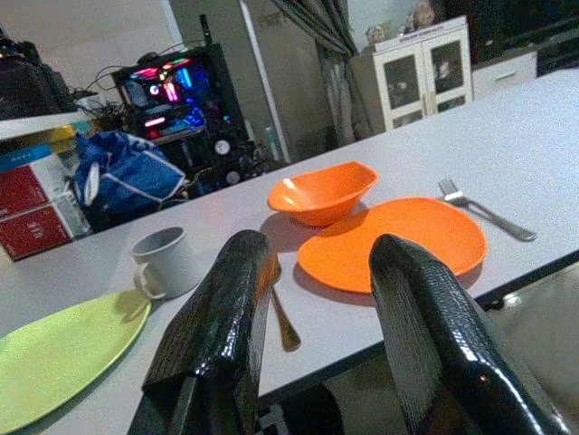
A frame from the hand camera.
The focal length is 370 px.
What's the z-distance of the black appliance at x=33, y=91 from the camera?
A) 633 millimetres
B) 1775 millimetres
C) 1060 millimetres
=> C
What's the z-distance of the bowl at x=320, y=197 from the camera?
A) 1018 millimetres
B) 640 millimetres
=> B
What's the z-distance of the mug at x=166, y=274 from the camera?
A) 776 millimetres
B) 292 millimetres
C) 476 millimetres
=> C
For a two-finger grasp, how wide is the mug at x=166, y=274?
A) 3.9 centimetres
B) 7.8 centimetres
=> B
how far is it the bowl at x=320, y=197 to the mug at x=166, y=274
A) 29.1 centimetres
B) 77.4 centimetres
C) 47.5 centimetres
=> A
